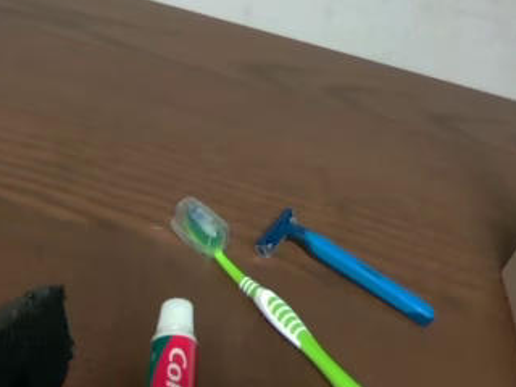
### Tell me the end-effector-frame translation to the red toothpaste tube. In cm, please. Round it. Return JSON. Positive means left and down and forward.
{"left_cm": 6, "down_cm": 12, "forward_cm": 10}

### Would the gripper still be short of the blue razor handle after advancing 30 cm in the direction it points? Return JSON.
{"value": false}

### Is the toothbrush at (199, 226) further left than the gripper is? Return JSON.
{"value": true}

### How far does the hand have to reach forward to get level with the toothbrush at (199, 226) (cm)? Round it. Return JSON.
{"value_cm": 18}

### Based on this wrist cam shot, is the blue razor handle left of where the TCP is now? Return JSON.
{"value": false}

